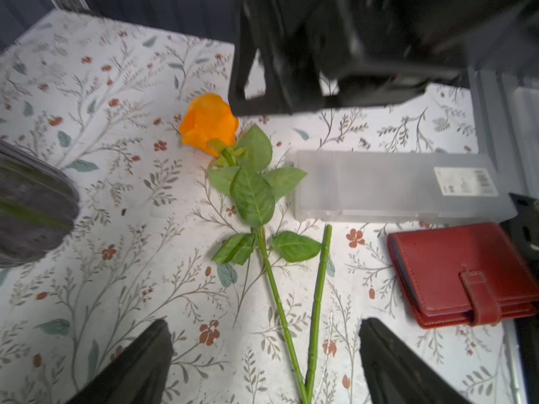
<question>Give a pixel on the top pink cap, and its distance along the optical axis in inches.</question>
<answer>Not in frame</answer>
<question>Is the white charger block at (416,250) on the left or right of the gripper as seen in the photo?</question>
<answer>Not in frame</answer>
